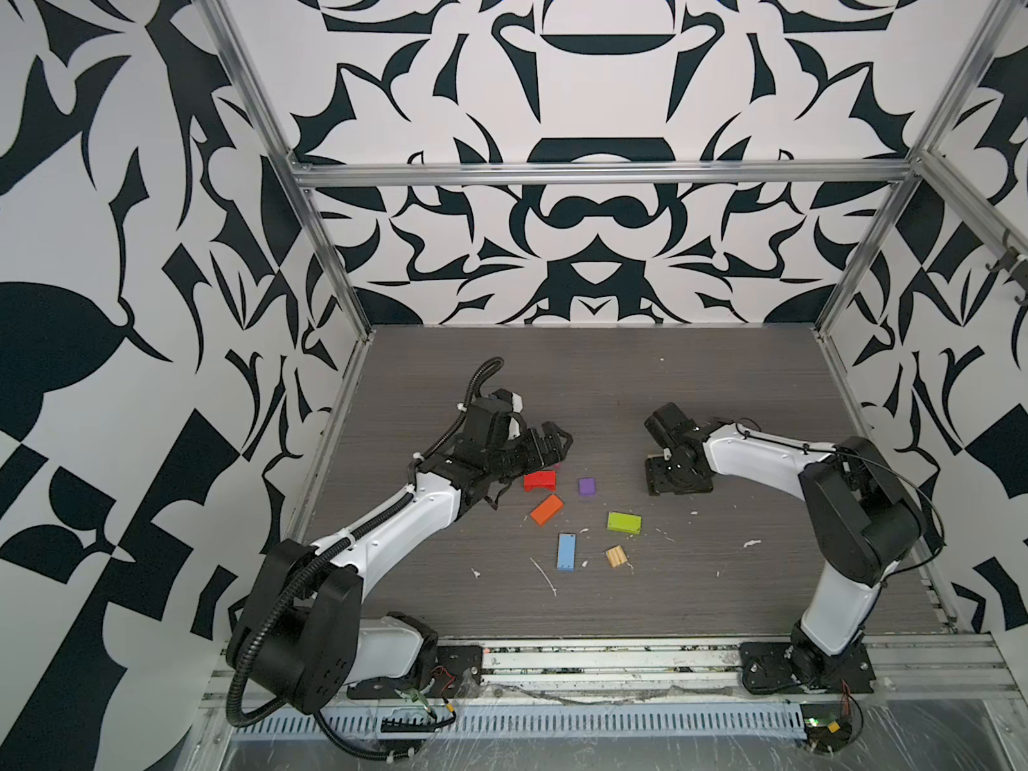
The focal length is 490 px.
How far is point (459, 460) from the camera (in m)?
0.648
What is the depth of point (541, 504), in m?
0.925
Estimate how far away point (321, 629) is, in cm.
41.7
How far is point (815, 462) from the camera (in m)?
0.531
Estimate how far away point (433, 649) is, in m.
0.672
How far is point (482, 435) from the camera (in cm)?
66.7
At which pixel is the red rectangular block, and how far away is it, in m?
(545, 478), 0.937 m
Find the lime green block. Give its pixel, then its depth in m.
(618, 522), 0.901 m
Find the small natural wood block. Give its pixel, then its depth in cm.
(616, 555), 86.0 cm
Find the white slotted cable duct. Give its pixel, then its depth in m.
(741, 717), 0.719 m
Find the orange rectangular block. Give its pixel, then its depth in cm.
(551, 505), 92.7 cm
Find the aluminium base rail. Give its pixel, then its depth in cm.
(555, 674), 76.2 cm
